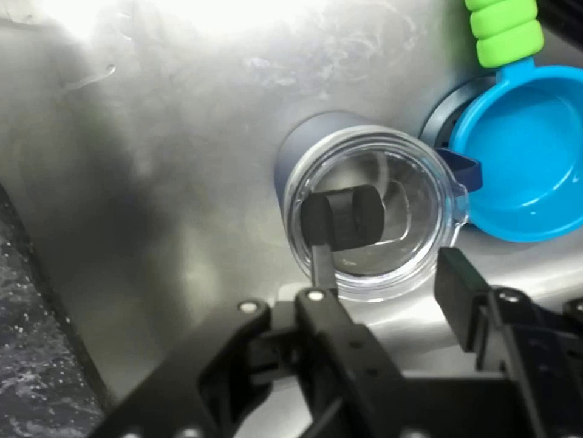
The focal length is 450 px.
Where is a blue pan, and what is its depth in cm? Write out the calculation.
Location: (540, 152)
Edges: (520, 62), (568, 232)
Apparent size = √((568 - 520)² + (232 - 62)²) = 177 px
Actual size ≈ 12.8 cm
Distance = focal length · actual size / apparent size = 450 · 12.8 / 177 = 32.5 cm
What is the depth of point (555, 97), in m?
0.319
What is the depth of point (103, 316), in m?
0.355
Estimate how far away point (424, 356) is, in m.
0.387
